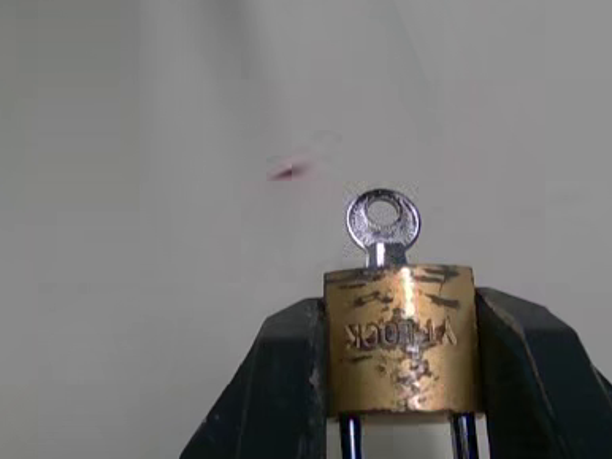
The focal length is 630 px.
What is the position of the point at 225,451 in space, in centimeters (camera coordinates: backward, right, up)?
(-6.6, -0.9, -2.4)

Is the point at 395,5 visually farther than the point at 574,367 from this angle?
Yes

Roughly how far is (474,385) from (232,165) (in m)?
0.08

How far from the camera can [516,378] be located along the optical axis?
73 millimetres

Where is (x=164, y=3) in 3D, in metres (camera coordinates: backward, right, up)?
(-0.166, -0.037, 0.059)

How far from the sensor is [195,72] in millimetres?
160

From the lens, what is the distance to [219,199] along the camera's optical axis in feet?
0.48

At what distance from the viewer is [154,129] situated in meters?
0.15

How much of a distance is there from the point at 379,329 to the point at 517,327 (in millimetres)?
20

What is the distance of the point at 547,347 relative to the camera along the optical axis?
0.07 meters

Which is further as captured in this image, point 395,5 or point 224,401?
point 395,5

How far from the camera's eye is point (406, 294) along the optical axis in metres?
0.09

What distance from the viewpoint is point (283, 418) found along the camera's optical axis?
0.07 m

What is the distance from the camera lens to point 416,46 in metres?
0.18

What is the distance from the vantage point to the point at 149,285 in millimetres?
132

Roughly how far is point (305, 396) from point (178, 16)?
0.12 m

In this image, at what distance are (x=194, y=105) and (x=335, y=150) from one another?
1.44 inches

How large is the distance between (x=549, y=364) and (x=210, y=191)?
9.4 cm

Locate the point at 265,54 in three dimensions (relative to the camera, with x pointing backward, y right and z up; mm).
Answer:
(-168, -11, 46)

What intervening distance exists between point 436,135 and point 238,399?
0.383ft
